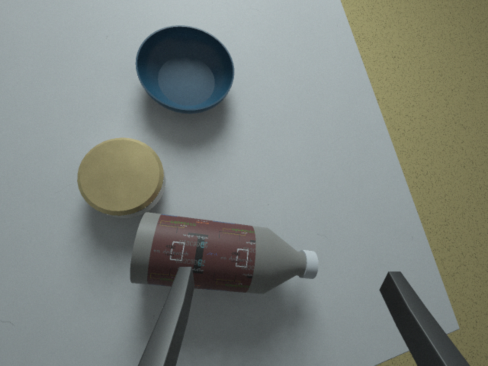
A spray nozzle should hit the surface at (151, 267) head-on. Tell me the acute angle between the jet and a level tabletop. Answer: 62 deg.
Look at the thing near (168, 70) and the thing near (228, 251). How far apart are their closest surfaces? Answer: 12.4 cm.
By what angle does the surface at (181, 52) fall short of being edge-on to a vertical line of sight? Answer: 61 deg.
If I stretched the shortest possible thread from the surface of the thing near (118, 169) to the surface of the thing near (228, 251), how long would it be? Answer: 0.6 cm.
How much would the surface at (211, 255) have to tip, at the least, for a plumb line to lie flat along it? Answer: 89 deg.
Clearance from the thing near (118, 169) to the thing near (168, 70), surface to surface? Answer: 5.2 cm.
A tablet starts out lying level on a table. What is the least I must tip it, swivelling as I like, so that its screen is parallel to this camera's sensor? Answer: 18 deg.
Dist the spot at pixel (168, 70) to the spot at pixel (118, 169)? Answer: 15.6 cm.
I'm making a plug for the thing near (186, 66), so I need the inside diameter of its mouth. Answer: 11.4 cm.
